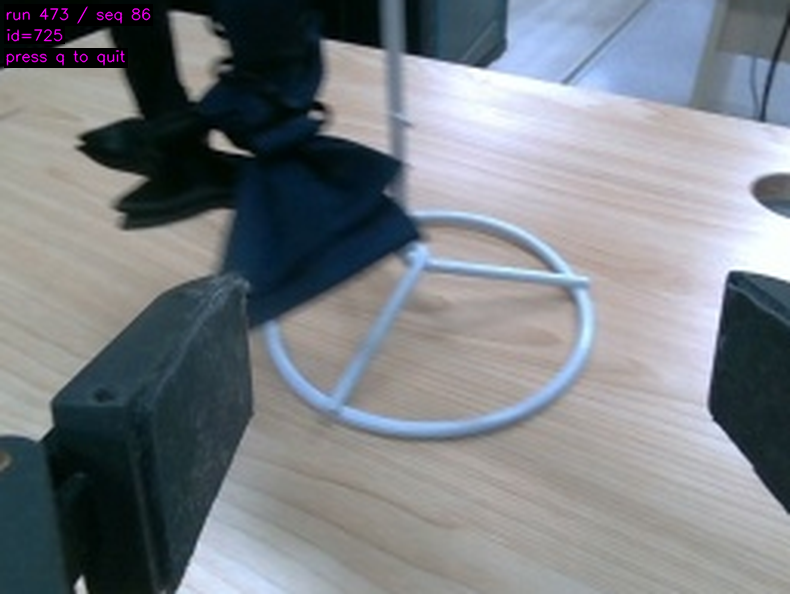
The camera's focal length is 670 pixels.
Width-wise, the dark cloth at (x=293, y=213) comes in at 58 millimeters.
